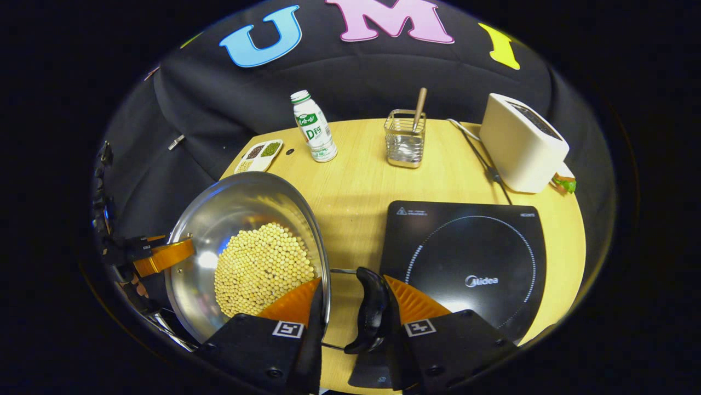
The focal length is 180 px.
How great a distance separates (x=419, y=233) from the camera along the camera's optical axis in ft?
0.705

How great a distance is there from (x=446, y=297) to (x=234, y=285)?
0.266 m

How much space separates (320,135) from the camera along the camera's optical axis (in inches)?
13.80

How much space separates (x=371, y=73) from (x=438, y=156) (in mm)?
396

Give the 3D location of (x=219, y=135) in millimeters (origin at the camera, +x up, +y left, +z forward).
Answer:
(334, 587, 565)

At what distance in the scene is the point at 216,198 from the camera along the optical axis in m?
0.191

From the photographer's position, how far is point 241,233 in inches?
8.38

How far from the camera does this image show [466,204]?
0.222m

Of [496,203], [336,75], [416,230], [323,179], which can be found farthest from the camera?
[336,75]

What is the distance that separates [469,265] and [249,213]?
11.65 inches

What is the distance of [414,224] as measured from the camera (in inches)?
8.85

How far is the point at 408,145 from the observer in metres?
0.306

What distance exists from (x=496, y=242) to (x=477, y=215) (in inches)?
2.18

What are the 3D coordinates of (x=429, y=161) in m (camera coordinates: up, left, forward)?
(0.099, -0.171, 0.352)

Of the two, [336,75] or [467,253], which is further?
[336,75]

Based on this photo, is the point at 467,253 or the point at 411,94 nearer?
the point at 467,253

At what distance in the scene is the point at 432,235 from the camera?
209 millimetres

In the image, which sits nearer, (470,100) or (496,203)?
(496,203)

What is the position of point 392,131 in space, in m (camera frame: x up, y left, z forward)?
(0.142, -0.074, 0.286)

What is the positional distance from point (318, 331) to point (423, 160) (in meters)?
0.384

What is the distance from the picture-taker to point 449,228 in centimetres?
20.8

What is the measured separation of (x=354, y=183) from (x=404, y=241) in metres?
0.185

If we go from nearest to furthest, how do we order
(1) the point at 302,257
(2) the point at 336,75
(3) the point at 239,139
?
(1) the point at 302,257 → (2) the point at 336,75 → (3) the point at 239,139
